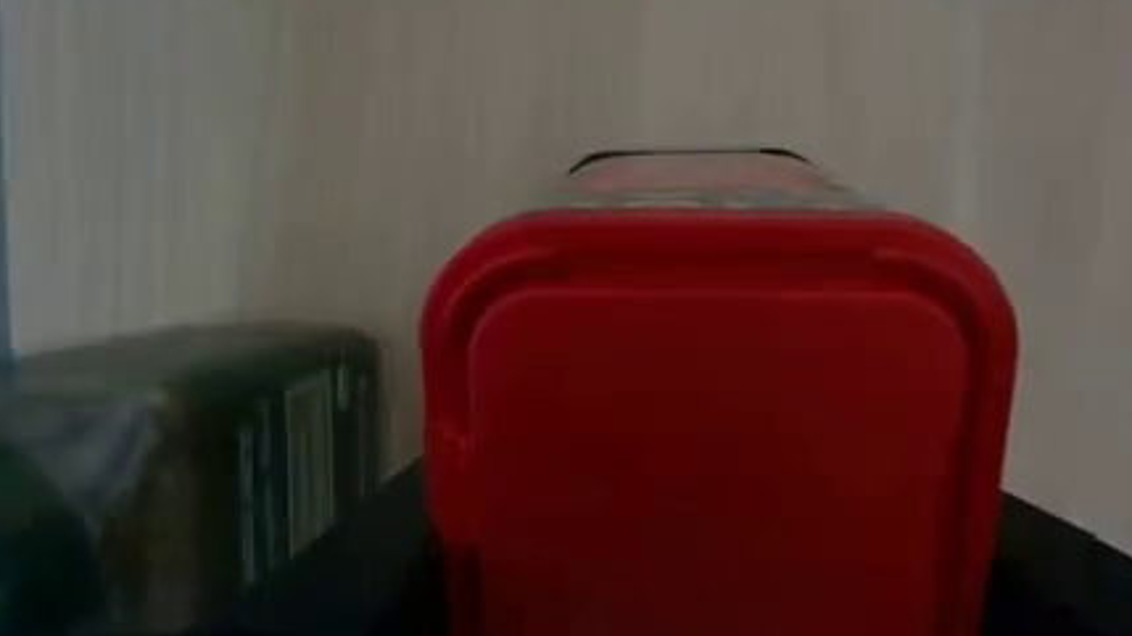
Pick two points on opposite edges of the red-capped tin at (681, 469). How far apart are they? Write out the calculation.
Actual size ≈ 4.6 cm
Edges: (426, 469), (1001, 469)
Size in the image = 1001 − 426 = 575 px
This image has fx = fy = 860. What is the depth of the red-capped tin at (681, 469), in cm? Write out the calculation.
Distance = focal length × actual size / size in the image = 860 × 4.6 / 575 = 6.9 cm
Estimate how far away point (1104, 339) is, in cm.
18.1
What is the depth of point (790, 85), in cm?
14.5
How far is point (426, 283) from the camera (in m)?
0.153
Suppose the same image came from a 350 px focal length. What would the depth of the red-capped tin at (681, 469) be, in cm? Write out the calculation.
Distance = focal length × actual size / size in the image = 350 × 4.6 / 575 = 2.8 cm
